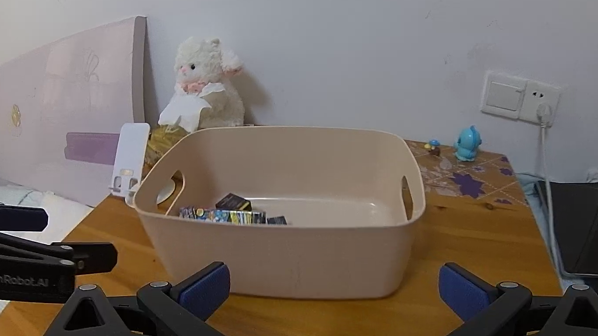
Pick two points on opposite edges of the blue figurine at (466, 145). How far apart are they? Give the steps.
Actual size ≈ 7.2 cm
Edge pixels: (461, 161), (474, 126)
Size in pixels = √((474 − 461)² + (161 − 126)²) = 37 px
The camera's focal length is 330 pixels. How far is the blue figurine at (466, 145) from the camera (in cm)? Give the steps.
Depth = focal length × actual size ÷ size in pixels = 330 × 7.2 ÷ 37 = 64.2 cm
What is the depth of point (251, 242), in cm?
26.6
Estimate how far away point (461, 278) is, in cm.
11.4
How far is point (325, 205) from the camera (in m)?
0.468
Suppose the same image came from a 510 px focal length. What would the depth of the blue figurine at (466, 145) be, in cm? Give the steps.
Depth = focal length × actual size ÷ size in pixels = 510 × 7.2 ÷ 37 = 99.2 cm
